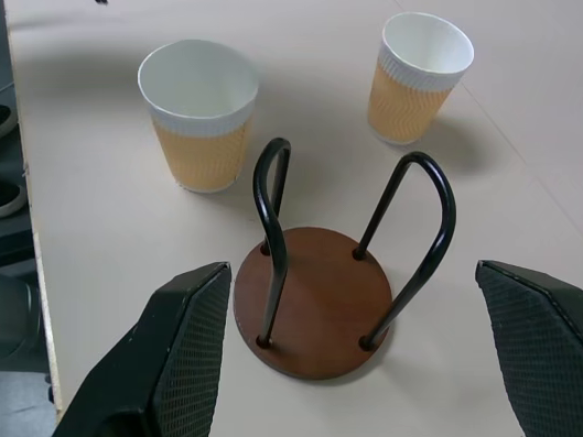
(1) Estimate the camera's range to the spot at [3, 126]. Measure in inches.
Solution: Looks like 46.3 inches.
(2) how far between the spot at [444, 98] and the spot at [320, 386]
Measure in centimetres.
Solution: About 23.8 centimetres apart.
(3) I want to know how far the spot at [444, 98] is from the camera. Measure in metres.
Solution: Somewhere near 0.343 metres.
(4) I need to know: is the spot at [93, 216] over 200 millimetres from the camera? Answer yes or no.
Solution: yes
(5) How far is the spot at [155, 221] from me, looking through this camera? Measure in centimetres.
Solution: Depth: 31.5 centimetres.
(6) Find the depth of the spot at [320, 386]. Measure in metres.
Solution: Around 0.261 metres.
